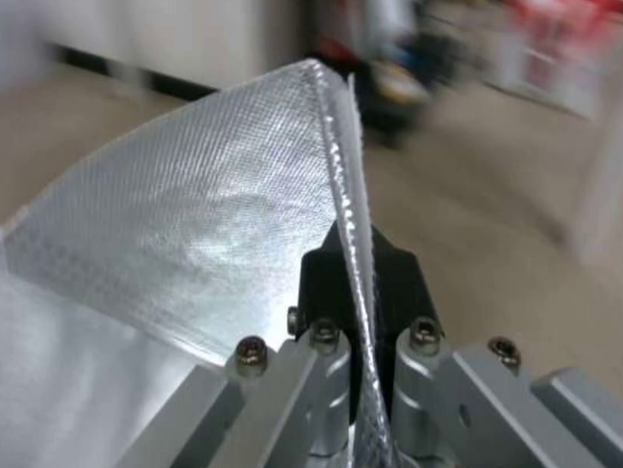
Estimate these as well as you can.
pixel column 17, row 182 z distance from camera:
58.8 cm
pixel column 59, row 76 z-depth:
76.9 cm
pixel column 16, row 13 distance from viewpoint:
87.3 cm
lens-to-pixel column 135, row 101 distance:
74.8 cm
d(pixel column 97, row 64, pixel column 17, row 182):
31.9 cm
